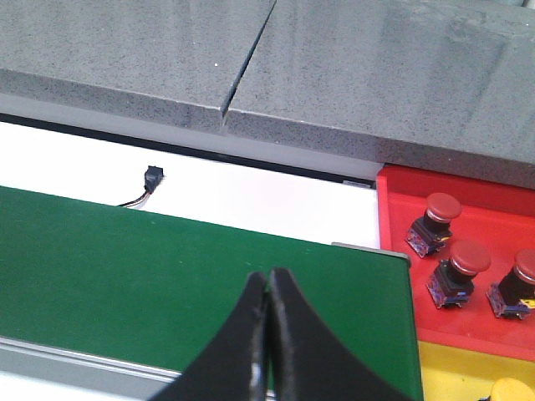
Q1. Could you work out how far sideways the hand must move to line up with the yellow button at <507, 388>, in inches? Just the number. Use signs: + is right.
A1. 7.1

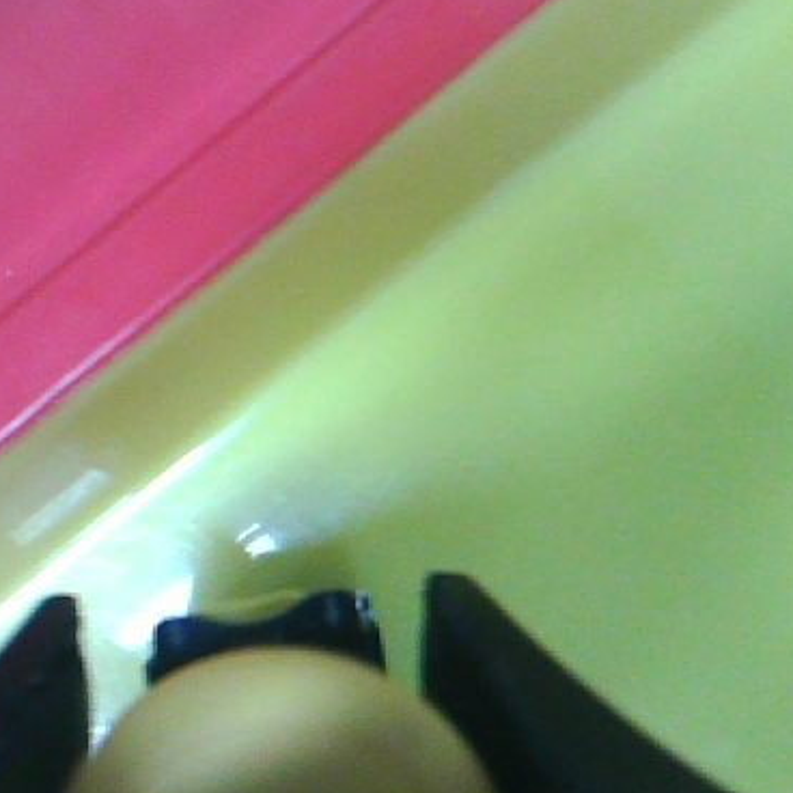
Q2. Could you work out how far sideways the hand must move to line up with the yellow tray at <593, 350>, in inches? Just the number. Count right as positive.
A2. 1.9

